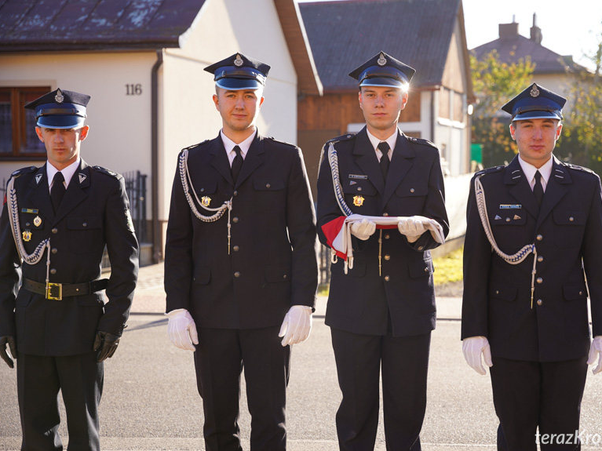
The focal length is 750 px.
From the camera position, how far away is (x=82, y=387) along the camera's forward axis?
4104mm

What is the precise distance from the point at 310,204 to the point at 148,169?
36.6 ft

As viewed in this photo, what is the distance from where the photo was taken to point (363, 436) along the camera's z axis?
13.4 ft

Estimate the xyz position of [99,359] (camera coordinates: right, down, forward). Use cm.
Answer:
(-112, 74, 419)

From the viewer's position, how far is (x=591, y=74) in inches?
1237

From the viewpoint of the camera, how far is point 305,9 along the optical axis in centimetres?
2935

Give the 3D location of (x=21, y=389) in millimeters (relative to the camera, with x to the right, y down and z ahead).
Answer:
(-1509, 886, 4090)

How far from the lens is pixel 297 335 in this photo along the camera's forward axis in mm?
3997

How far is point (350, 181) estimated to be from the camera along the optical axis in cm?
416

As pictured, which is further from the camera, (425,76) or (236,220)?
(425,76)

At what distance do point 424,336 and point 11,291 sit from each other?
91.4 inches

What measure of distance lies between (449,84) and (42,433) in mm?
24265

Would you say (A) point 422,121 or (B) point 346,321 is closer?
(B) point 346,321

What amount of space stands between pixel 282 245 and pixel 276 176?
381mm

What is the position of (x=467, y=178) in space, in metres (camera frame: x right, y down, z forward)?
(3.85, -1.09, 17.34)

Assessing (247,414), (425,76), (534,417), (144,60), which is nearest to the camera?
(534,417)

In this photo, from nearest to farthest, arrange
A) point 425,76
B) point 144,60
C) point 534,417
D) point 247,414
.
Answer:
point 534,417
point 247,414
point 144,60
point 425,76

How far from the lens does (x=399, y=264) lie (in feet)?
13.4

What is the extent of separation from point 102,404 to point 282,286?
8.92 feet

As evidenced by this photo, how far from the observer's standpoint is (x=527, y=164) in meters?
3.99

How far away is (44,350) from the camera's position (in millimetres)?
4092

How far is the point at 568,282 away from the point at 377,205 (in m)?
1.08
